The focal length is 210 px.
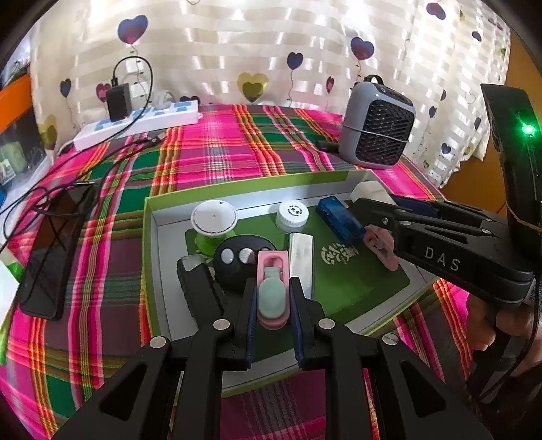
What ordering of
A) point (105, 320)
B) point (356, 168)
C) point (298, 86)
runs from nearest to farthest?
point (105, 320) < point (356, 168) < point (298, 86)

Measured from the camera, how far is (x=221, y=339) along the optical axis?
0.069m

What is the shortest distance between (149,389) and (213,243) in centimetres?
11.6

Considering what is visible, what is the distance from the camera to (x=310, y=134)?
1.114 ft

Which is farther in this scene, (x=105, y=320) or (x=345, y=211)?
(x=345, y=211)

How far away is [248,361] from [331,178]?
19.4cm

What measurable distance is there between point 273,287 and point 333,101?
528mm

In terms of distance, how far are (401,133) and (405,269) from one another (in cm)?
20.4

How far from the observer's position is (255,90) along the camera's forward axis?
39.0cm

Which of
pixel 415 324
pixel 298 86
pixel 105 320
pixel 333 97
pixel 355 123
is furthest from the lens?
pixel 333 97

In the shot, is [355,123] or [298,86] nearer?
[355,123]

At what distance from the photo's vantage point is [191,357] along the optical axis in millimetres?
57

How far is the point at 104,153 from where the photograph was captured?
0.791 feet

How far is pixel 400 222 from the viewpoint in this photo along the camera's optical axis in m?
0.097

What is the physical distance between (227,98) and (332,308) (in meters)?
0.451

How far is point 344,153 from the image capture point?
27.8 cm

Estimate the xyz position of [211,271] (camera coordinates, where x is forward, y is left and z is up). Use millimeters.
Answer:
(151, 44, -31)

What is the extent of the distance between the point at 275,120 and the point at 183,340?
15.54 inches

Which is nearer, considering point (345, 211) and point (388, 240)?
point (388, 240)

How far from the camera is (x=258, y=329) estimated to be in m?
0.130

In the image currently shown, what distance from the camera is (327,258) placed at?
6.92 inches

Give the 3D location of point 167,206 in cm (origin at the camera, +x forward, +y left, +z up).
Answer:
(15.9, 8.6, 2.0)

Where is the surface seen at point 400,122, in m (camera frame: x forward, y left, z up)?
(0.229, -0.187, 0.155)
